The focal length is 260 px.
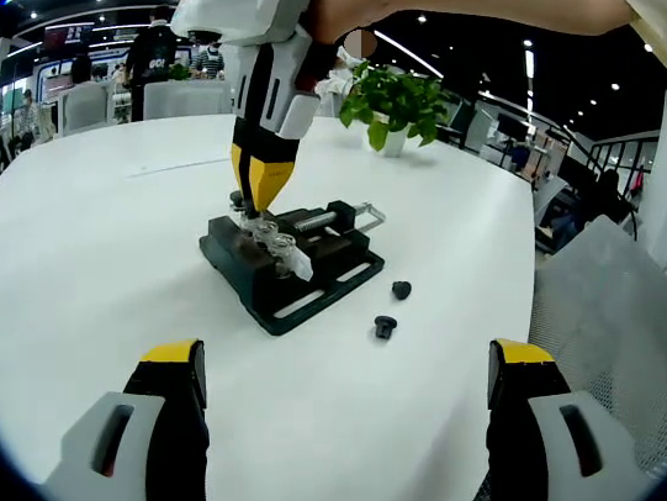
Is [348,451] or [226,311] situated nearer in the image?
[348,451]

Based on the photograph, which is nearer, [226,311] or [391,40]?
[226,311]

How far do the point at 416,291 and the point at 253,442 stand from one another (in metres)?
0.21

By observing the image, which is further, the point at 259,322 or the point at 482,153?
the point at 482,153

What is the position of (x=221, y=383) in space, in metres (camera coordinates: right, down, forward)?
(-0.074, 0.088, 0.145)

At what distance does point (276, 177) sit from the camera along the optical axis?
181mm

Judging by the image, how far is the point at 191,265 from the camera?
22.6 cm

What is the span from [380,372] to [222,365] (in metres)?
0.11

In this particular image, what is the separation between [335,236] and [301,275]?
0.269 feet

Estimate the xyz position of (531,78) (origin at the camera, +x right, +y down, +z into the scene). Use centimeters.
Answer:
(368.5, -311.7, 295.4)

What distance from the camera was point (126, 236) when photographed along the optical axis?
0.759 ft

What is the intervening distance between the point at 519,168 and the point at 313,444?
5370 millimetres

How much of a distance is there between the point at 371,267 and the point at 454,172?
759 mm

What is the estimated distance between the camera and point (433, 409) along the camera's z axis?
154 millimetres

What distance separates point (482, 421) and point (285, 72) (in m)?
0.28

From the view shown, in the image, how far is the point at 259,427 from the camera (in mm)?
126

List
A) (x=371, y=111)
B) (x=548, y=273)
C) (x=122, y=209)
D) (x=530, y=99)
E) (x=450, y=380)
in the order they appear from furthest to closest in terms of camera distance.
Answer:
(x=530, y=99) > (x=371, y=111) > (x=548, y=273) > (x=122, y=209) > (x=450, y=380)

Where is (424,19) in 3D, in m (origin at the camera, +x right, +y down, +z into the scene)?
(1.486, -3.788, 2.824)

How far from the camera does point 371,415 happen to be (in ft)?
0.48

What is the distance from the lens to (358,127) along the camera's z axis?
1156mm

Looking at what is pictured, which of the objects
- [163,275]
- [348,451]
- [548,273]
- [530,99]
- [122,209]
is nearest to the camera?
[348,451]

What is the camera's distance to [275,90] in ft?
0.45

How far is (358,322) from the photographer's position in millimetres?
216
